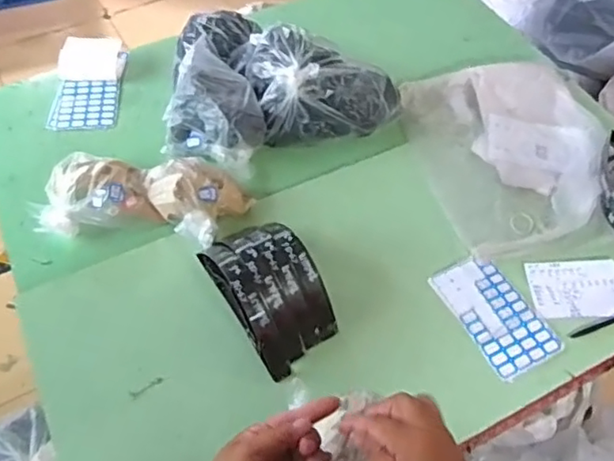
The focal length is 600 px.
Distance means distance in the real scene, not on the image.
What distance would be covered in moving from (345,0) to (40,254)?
1034 millimetres

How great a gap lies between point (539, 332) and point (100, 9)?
2.346 meters

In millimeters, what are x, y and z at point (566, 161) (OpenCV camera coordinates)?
(497, -132, 1150)

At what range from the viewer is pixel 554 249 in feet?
3.416

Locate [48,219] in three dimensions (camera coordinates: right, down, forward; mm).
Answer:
(-437, -19, 1003)

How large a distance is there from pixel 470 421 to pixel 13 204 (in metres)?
0.874

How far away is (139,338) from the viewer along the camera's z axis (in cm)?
92.5

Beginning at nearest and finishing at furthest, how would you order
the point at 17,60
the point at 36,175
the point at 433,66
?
the point at 36,175, the point at 433,66, the point at 17,60

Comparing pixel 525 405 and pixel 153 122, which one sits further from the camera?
pixel 153 122

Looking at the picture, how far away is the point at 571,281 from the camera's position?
1.012 meters

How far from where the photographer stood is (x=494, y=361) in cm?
92.4

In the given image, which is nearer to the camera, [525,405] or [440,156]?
[525,405]

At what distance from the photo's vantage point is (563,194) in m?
1.099

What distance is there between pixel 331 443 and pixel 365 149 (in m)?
0.708

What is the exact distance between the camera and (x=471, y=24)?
1.471 metres

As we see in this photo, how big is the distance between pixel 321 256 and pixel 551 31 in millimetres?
1339

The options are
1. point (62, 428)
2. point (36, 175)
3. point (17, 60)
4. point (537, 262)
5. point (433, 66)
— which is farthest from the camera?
point (17, 60)

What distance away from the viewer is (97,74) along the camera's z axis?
1.276 meters

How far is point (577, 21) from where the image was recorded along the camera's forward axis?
1810 millimetres

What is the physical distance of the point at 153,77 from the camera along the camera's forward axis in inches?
50.24

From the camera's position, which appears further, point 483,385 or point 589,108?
point 589,108

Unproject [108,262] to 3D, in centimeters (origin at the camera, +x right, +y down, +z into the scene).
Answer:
(-33.6, 5.3, 100.3)

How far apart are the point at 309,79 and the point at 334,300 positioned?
0.400 m
